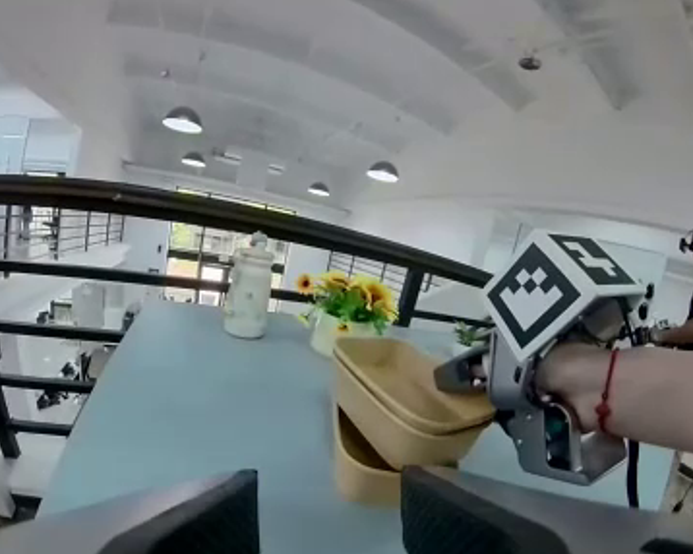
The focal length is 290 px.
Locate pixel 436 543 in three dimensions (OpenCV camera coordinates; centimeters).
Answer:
(2.7, 7.3, 6.0)

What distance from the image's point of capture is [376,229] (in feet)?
21.162

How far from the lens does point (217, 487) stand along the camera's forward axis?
0.214ft

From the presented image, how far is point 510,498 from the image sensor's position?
2.23 inches

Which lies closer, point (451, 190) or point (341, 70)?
point (341, 70)

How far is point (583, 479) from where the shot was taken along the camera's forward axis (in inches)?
5.36

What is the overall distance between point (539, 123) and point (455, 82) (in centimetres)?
127.1

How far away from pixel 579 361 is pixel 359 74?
483.0cm

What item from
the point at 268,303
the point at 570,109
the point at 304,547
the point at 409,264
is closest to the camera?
the point at 304,547

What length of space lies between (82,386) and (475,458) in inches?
40.17

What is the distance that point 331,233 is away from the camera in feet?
2.912

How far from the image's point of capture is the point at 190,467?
196mm

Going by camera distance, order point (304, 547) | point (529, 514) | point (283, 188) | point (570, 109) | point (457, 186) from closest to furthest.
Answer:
point (529, 514)
point (304, 547)
point (570, 109)
point (457, 186)
point (283, 188)

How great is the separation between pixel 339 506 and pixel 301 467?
2.15 inches

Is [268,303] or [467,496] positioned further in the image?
[268,303]

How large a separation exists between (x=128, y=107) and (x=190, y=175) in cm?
181.9

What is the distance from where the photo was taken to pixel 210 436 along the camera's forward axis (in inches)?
9.53

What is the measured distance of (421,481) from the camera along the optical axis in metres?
0.075

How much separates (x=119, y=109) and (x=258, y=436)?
5.811 metres

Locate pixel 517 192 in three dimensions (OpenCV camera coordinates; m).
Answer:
(2.507, -1.305, 4.071)

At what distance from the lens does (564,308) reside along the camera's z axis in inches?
6.16

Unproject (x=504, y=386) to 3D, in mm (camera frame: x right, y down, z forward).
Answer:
(111, 72, 181)

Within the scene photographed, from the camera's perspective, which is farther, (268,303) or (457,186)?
(457,186)
